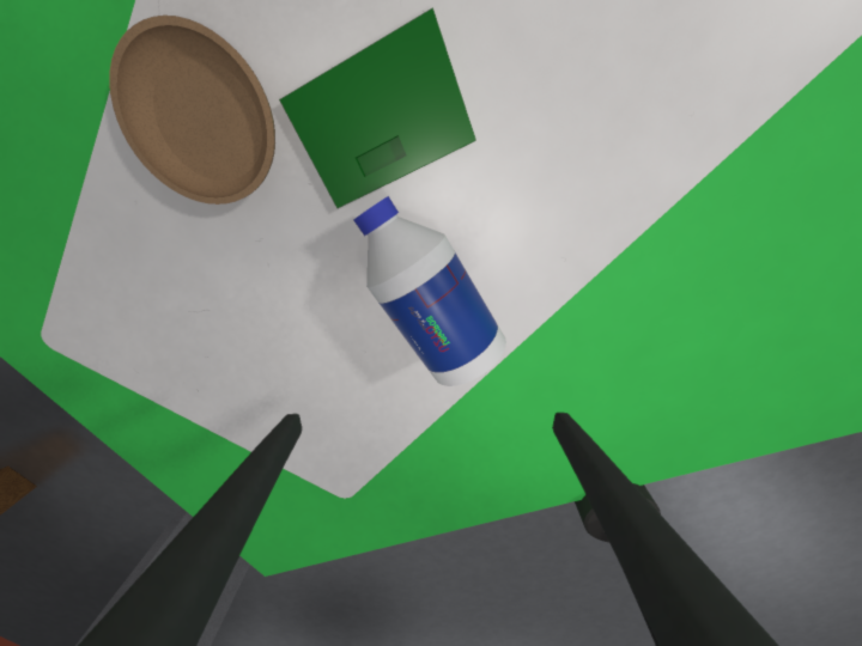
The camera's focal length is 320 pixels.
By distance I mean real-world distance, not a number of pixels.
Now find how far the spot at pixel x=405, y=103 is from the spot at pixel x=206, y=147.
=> 152 millimeters
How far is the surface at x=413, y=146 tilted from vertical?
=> 90°
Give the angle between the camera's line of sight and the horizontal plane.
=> 64°
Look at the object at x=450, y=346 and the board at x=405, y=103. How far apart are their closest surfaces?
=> 15 millimeters
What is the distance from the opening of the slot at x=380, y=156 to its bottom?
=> 7 millimeters
